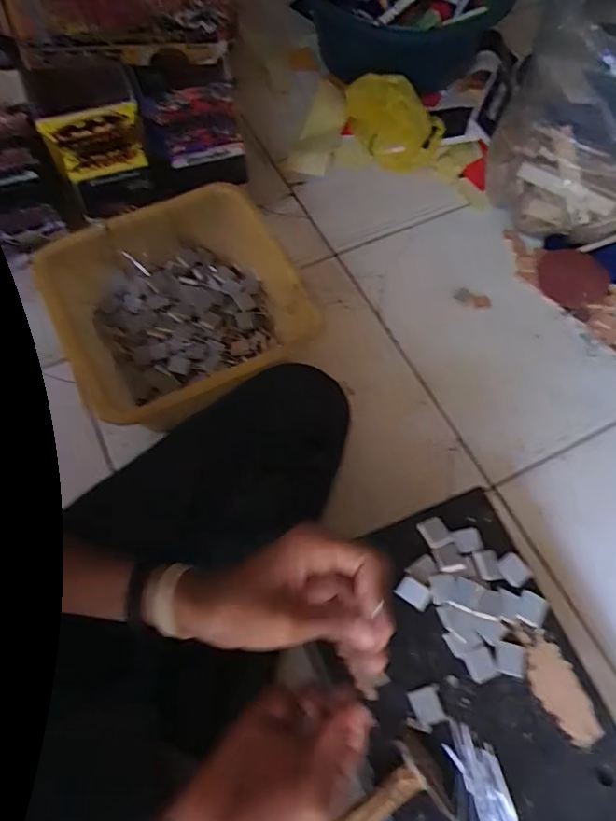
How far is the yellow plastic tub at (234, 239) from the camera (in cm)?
68.5
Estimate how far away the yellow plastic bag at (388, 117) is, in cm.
88.3
